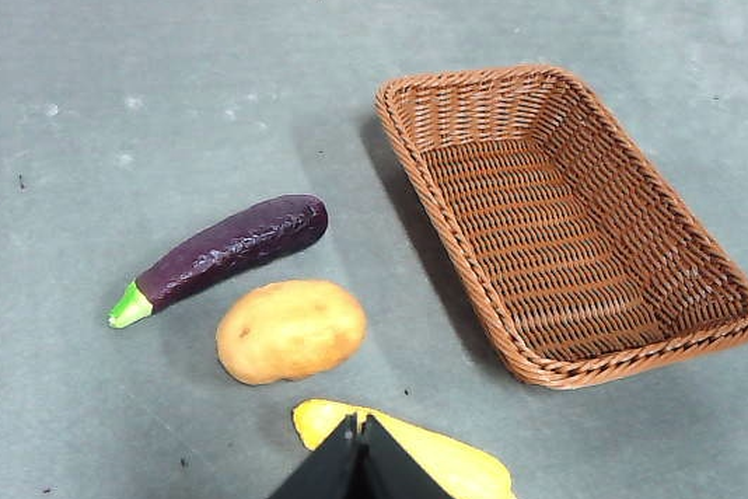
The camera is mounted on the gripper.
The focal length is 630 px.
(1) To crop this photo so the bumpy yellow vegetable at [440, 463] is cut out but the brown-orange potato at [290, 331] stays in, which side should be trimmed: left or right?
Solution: right
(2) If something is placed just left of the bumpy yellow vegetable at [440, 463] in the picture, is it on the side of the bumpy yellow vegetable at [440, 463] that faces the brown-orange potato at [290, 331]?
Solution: yes
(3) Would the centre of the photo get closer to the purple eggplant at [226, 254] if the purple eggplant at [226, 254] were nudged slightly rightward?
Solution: yes
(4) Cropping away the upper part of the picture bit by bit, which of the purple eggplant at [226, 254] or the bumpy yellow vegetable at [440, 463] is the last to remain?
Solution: the bumpy yellow vegetable
